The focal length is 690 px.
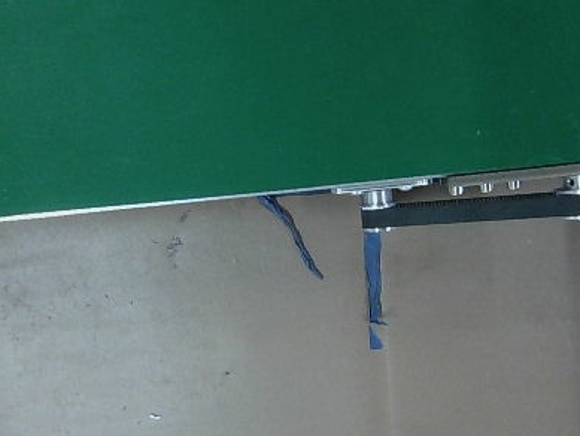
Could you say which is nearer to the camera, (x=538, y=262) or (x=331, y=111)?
(x=331, y=111)

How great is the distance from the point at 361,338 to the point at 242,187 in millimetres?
136

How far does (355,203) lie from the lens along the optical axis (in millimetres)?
410

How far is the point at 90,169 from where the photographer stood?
0.34 m

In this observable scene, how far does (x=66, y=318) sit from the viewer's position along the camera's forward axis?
0.43 m

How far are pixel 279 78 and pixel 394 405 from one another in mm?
214

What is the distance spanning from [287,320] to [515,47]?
0.662 ft

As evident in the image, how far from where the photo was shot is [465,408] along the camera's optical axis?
42.0 centimetres

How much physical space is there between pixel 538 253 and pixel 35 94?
29.0 centimetres

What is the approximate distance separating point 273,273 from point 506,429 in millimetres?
174

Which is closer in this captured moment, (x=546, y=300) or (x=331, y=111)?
(x=331, y=111)

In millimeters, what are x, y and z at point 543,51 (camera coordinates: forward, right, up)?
(327, 120, 79)

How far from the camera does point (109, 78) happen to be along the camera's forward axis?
33.9 cm

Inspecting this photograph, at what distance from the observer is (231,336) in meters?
0.42

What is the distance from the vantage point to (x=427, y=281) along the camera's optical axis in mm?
413

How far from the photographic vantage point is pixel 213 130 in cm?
33.8

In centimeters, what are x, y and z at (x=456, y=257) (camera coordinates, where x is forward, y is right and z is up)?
(41.0, 10.0, -2.4)

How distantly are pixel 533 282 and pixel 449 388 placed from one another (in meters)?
0.08

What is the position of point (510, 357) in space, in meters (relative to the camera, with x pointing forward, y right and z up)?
(0.415, 0.135, -0.085)

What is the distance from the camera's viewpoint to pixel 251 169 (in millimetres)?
339
